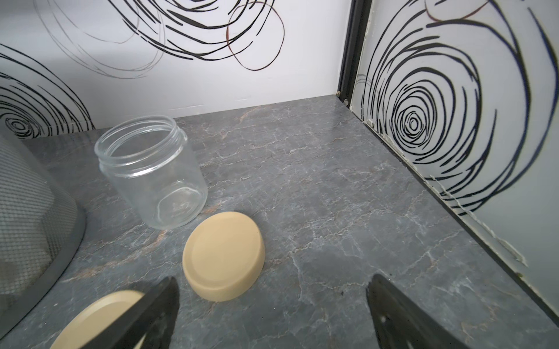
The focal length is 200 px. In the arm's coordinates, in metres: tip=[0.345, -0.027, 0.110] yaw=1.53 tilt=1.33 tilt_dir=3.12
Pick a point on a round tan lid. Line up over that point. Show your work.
Round tan lid: at (224, 249)
Going straight down, the gripper lands at: (283, 339)
Error right in the image ~ -0.059 m
Error up in the image ~ 0.066 m
Image right, in the arm's axes = (cos(yaw), sin(yaw)) = (cos(1.53), sin(1.53)) = (0.041, 0.999)
Image up, in the arm's axes = (-sin(yaw), cos(yaw)) = (-0.999, 0.041)
Move = error right * image right + error up * image up = -0.059 * (0.041, 0.999) + 0.066 * (-0.999, 0.041) = (-0.068, -0.056) m
Target = tip + move = (0.345, -0.027) + (-0.068, -0.056) = (0.277, -0.083) m
Length of the move = sqrt((-0.068)**2 + (-0.056)**2) = 0.088 m
Already lined up (within 0.02 m)? 0.088 >= 0.02, so no
